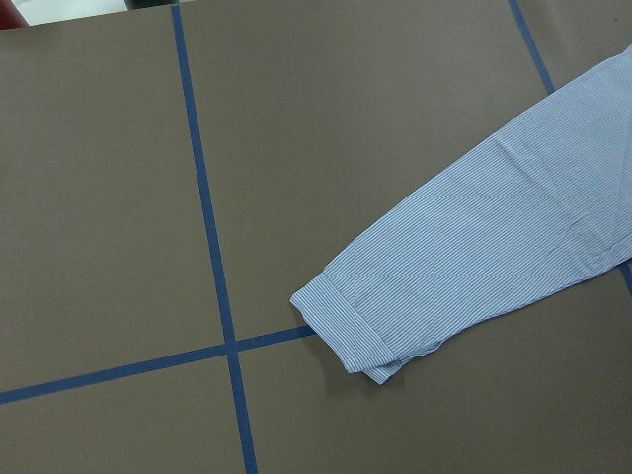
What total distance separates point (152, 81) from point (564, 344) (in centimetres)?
50.2

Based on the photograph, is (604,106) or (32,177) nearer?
(32,177)

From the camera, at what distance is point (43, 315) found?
16.76 inches

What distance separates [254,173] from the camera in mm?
476

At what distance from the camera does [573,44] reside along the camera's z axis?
543mm

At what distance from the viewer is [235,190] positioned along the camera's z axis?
0.470m

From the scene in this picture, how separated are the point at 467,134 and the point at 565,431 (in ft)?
1.008

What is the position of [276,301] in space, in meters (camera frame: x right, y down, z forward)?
(-0.038, 0.059, 0.439)

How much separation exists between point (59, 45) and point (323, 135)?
0.312 m

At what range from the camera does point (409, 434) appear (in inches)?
16.16

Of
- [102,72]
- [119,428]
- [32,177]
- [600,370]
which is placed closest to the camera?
[119,428]

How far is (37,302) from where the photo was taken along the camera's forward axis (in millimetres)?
429

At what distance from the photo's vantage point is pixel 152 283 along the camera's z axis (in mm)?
439

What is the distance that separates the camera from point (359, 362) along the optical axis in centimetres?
40.5

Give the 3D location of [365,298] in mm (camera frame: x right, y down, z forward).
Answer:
(47, 57, 439)

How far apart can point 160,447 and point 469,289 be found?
0.318m

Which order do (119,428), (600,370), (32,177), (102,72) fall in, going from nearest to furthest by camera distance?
(119,428)
(600,370)
(32,177)
(102,72)

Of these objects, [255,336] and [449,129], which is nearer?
[255,336]

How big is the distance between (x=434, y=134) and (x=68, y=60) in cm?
41.0

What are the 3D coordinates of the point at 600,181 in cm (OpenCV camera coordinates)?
(30.5, -6.3, 49.1)

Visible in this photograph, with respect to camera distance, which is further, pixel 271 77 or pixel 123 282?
pixel 271 77

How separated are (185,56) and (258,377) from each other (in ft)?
1.169

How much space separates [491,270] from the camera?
456mm
